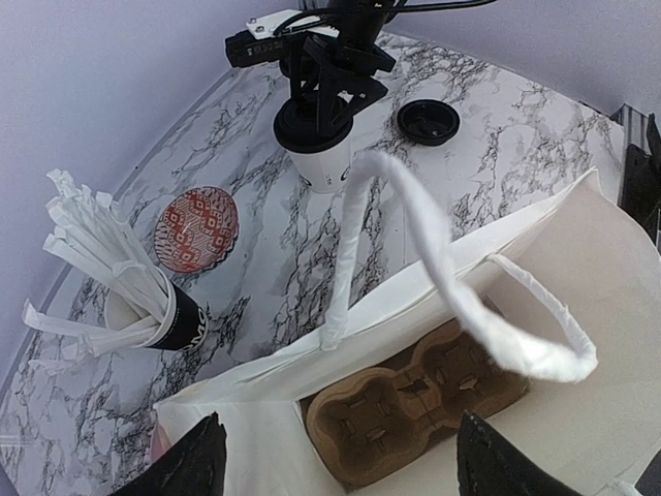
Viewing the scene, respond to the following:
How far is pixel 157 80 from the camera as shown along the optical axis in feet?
1.637

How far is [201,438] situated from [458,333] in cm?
29.1

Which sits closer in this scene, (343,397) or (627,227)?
(627,227)

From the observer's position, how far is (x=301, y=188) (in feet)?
1.521

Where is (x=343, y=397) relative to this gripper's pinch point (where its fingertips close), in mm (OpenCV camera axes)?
(5, 82, 221)

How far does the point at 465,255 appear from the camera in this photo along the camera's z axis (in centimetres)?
12.7

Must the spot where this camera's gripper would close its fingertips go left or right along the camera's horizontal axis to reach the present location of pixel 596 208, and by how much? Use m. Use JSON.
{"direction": "right", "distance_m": 0.121}

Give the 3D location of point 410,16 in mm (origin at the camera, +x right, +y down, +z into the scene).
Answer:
(151, -490, 591)

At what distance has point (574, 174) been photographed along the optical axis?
420 millimetres

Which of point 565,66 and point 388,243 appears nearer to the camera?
point 388,243

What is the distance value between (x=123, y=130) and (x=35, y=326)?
437 mm

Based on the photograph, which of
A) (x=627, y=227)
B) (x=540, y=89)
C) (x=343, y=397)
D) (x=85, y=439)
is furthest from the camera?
(x=540, y=89)

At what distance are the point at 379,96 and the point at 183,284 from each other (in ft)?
1.092

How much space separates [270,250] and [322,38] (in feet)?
0.845

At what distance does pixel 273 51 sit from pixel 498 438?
0.304 m

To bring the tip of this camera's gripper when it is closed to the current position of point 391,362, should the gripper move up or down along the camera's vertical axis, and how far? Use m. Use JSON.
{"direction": "down", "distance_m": 0.051}

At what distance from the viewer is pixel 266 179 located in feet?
1.567

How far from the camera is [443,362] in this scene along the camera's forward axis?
333 millimetres

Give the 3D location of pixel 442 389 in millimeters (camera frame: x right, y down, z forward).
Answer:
(105, 133, 319)

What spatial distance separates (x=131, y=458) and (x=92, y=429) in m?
0.081

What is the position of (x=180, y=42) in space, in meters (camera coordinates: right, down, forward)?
(-0.276, -0.373, 0.493)

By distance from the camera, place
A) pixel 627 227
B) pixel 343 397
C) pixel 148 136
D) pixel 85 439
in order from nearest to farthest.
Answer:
pixel 627 227, pixel 343 397, pixel 85 439, pixel 148 136

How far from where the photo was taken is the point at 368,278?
1.322 ft

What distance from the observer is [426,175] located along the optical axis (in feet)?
1.463

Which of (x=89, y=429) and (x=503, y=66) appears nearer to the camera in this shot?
(x=89, y=429)

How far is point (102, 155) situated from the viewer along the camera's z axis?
0.478 metres

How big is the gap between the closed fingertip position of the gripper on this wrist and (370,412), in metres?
0.261
